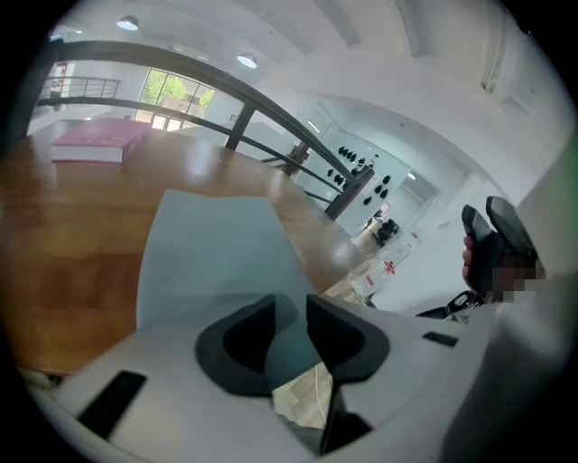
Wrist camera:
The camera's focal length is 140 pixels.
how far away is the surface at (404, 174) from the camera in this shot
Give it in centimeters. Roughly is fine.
267 centimeters.
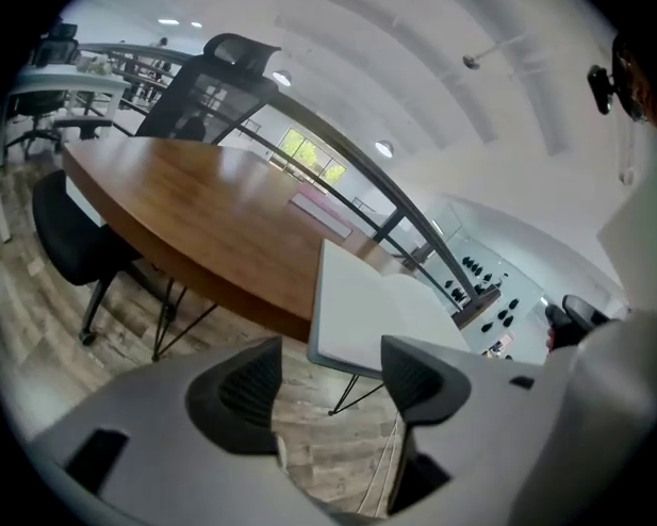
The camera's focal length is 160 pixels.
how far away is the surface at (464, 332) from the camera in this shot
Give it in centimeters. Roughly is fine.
270 centimeters.
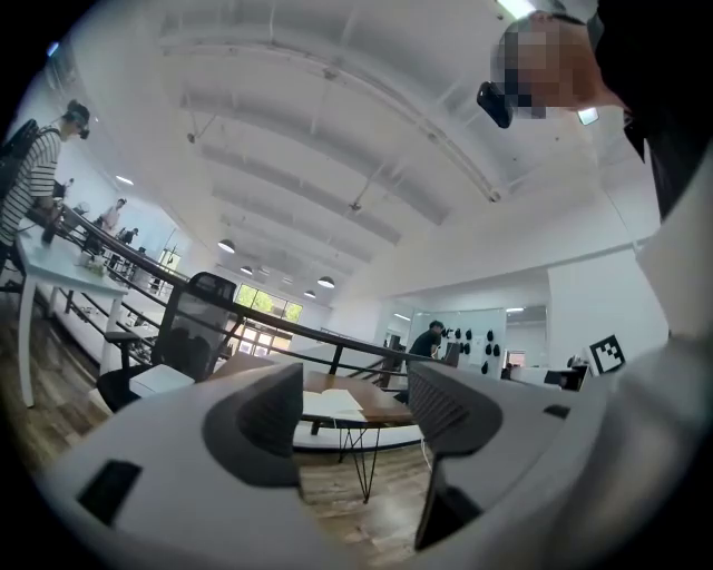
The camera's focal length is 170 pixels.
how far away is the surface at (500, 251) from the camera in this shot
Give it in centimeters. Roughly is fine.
182 centimeters.
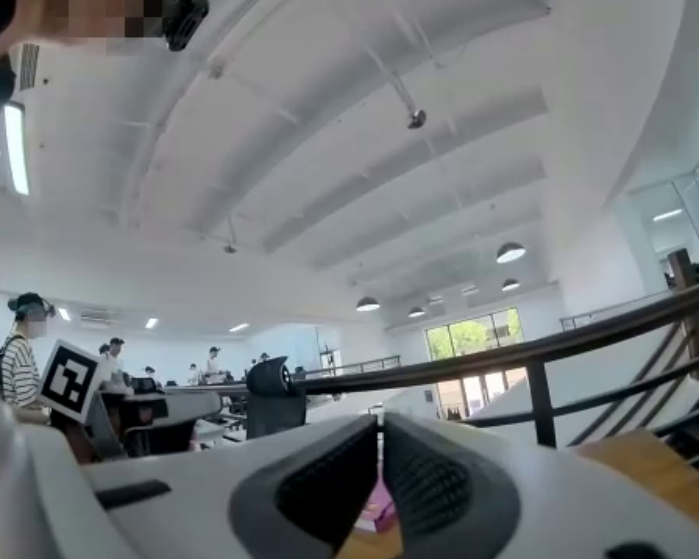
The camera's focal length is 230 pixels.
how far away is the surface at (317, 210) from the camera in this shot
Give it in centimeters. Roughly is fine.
415 centimeters.
